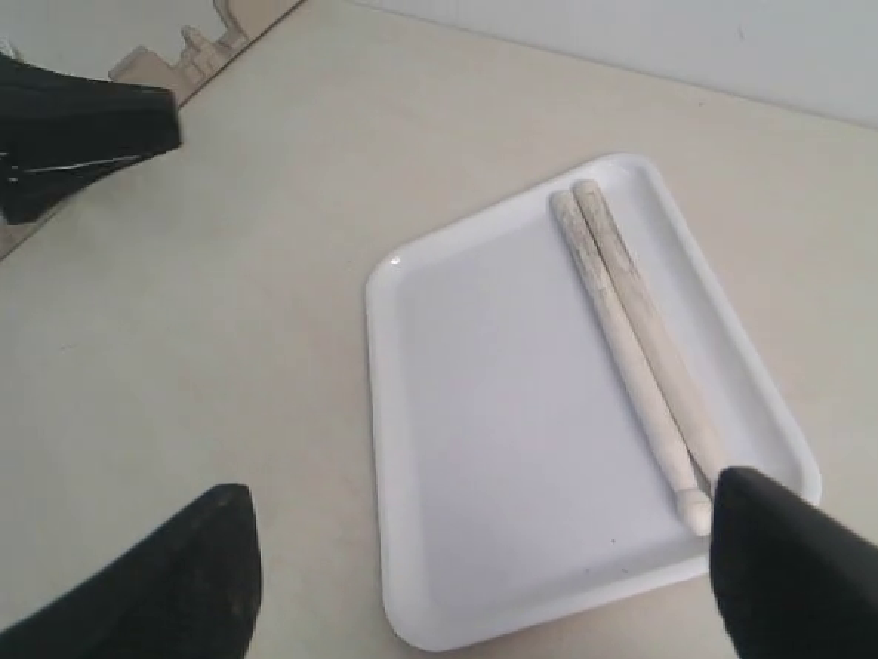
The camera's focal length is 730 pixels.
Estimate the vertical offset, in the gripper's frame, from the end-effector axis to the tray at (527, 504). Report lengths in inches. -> 5.0in down
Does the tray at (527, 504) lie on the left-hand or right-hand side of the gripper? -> Right
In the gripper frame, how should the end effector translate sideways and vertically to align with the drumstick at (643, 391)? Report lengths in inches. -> 3.3in right and 3.2in down
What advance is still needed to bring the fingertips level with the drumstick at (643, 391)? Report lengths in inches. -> 8.6in
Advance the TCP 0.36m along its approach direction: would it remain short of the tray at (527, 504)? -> No
